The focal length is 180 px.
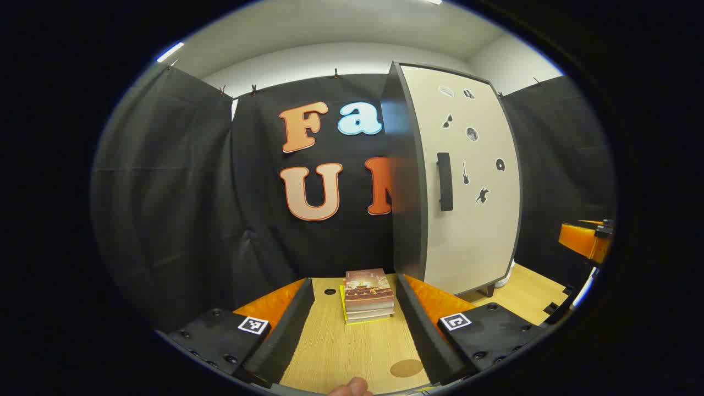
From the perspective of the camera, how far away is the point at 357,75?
33.22 inches

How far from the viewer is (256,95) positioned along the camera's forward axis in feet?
2.636

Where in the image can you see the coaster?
[406,367]

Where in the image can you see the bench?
(352, 352)

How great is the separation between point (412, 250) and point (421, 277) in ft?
0.296

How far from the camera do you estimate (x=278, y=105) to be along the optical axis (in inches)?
32.47

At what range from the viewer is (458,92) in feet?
1.088

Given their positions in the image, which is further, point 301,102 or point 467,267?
point 301,102

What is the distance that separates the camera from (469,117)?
33.6 cm

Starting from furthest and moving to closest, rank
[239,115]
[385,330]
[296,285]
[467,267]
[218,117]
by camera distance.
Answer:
[239,115]
[218,117]
[385,330]
[467,267]
[296,285]

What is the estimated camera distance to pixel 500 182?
13.72 inches

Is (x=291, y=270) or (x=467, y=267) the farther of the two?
(x=291, y=270)

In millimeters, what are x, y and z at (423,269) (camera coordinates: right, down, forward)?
(169, 193, 392)

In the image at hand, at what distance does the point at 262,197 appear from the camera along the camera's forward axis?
855 millimetres

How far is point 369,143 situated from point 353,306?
31.48 inches

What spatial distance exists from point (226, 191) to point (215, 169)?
0.137 meters

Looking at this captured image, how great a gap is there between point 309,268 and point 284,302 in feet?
2.954

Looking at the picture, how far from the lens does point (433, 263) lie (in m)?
0.386

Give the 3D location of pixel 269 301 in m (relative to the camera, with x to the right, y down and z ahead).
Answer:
(-0.060, 0.080, 0.095)
